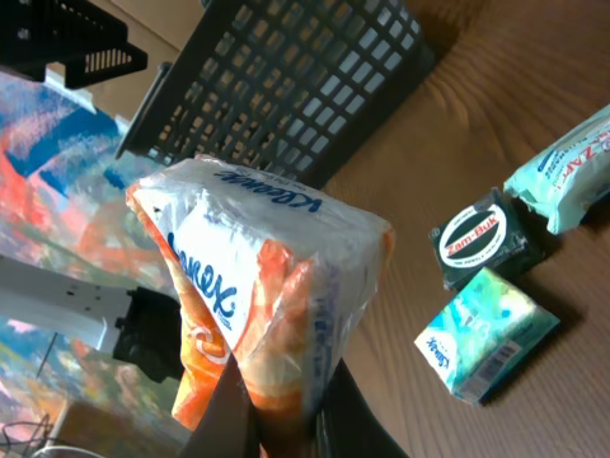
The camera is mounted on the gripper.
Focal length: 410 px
**Between the grey slatted basket seen at column 294, row 74 and the green packet seen at column 492, row 323, what's closest to the camera?**
the green packet

**Would a ruler show the green packet seen at column 492, row 323 as wider than 160 millimetres?**
no

